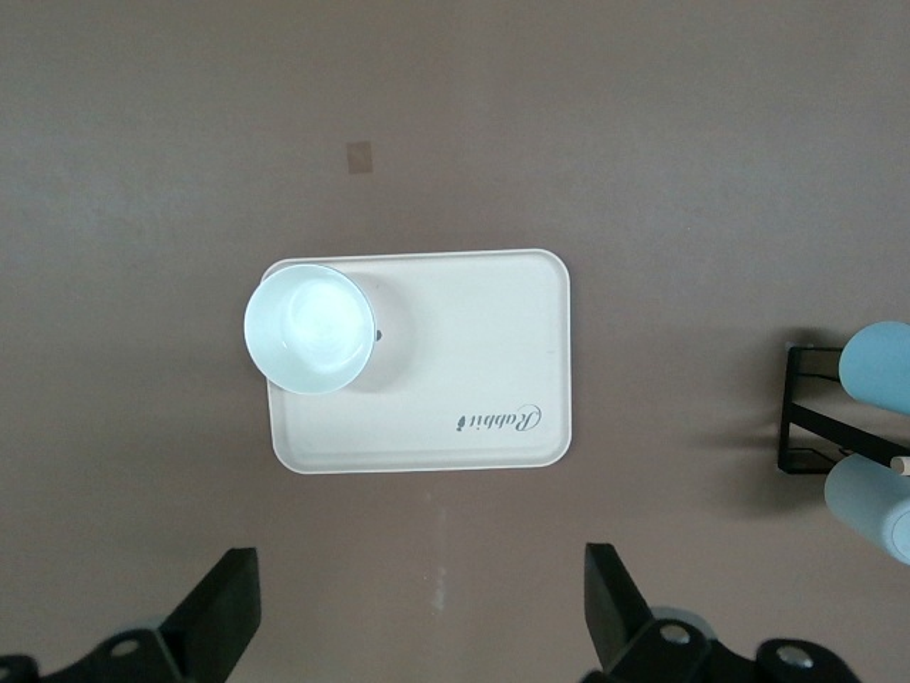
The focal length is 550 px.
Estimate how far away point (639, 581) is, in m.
0.59
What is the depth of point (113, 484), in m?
0.59
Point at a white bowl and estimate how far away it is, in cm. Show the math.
Location: (307, 320)
Edges: (309, 265), (309, 393)
Apparent span = 393 - 265 = 128 px
Real span ≈ 11.8 cm
Depth = focal length * real span / apparent span = 550 * 11.8 / 128 = 50.7 cm
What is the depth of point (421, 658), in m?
0.61
